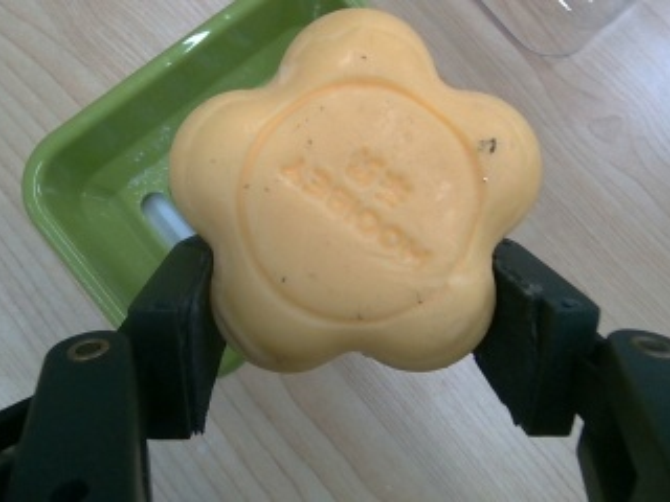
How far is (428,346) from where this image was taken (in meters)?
0.06

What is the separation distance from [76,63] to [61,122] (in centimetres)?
2.5

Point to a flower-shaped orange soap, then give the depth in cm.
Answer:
(356, 189), 5.9 cm

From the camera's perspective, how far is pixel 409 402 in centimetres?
16.5

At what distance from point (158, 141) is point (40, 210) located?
44mm

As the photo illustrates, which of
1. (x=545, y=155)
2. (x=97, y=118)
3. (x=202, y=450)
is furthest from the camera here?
(x=545, y=155)

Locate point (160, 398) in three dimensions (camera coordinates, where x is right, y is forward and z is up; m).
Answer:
(-0.025, 0.065, -0.021)

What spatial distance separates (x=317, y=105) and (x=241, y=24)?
0.360ft

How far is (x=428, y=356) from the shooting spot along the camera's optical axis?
0.07 m

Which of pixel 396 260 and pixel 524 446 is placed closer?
pixel 396 260

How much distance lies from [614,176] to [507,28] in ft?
0.25

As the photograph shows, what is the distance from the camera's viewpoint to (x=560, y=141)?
18.7cm

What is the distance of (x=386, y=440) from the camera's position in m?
0.16

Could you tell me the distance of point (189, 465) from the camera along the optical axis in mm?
157

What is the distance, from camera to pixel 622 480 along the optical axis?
0.06 m

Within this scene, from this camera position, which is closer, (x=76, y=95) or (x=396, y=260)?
(x=396, y=260)

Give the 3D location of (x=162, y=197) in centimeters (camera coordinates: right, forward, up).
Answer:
(-6.2, 16.1, 1.9)

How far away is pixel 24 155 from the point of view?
16.7 cm
